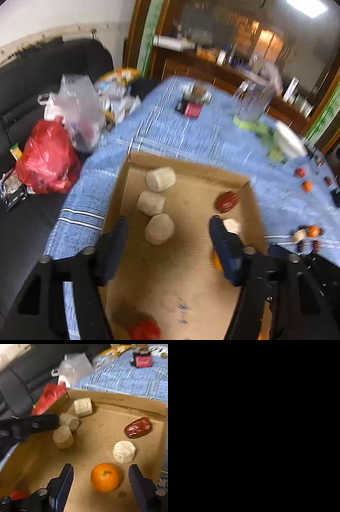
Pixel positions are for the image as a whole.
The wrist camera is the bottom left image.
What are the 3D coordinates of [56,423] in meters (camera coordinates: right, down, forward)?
(-0.031, -0.005, 0.149)

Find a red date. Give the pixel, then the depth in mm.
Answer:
[137,427], 176 mm

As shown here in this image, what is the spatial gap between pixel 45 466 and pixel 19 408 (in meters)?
0.842

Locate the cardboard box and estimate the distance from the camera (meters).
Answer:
[145,404], 0.191 meters

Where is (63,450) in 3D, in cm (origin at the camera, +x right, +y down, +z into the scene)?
(-3.4, 3.6, 21.2)

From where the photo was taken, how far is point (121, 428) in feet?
0.682

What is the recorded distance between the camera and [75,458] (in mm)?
196

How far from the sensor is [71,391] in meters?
0.264

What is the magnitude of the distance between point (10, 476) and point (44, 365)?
0.939 m

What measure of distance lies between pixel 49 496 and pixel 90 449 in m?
0.129

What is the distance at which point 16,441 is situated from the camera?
8.5cm

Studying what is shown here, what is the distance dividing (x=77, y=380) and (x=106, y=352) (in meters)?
0.588

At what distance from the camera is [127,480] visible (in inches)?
5.96

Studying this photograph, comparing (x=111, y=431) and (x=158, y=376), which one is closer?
(x=111, y=431)

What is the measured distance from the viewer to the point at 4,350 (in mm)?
836

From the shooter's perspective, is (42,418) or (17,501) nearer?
(17,501)

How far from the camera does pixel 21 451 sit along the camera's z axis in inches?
8.24

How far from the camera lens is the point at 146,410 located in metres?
0.196

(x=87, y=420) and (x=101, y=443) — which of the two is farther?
(x=87, y=420)
